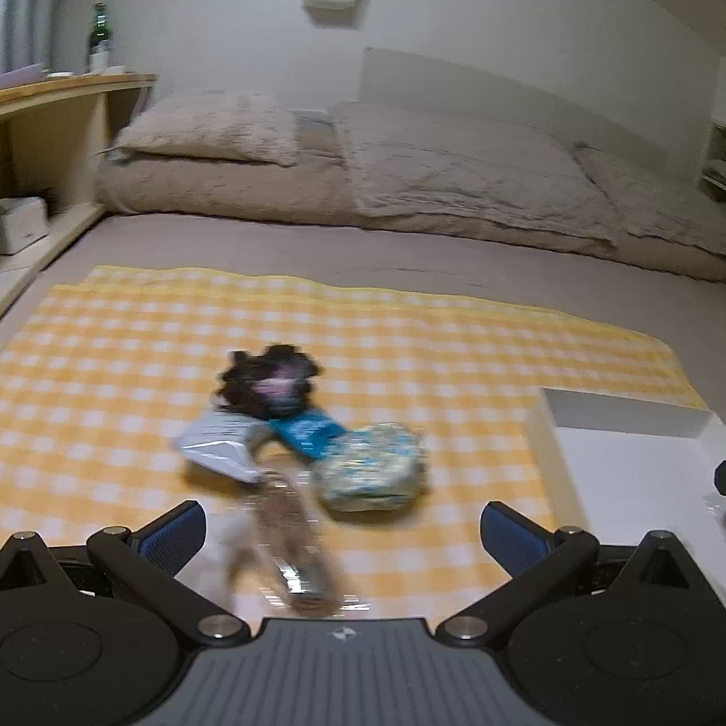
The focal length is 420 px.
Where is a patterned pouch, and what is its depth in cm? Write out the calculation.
Position in the image: (372, 466)
Edge pixels: (312, 473), (426, 465)
Span in pixels = sqrt((426 - 312)**2 + (473 - 465)**2) = 114 px
Real span ~ 8.8 cm
Distance = focal length * real span / span in pixels = 420 * 8.8 / 114 = 32.4 cm
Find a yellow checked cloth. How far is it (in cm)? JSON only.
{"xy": [120, 347], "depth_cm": 41.1}
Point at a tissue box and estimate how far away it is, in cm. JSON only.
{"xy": [9, 223], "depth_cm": 46.6}
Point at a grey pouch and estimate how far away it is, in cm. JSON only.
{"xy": [218, 443], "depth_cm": 30.4}
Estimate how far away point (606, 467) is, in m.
0.374
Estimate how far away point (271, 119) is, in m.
0.705
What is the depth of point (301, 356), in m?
0.371
